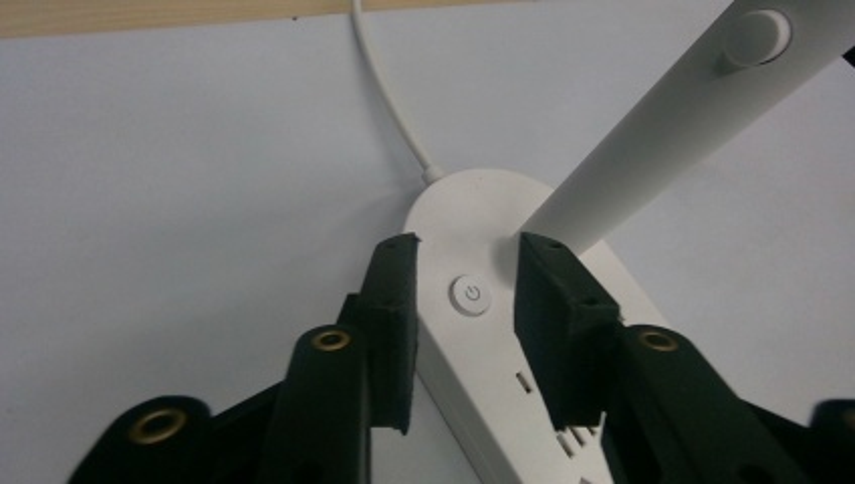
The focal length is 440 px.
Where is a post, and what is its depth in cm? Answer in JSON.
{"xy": [666, 122], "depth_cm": 10.1}
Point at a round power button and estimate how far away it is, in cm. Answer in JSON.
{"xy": [468, 295], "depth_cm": 16.1}
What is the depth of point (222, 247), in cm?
17.6
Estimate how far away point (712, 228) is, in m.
0.28
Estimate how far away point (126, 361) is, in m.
0.15
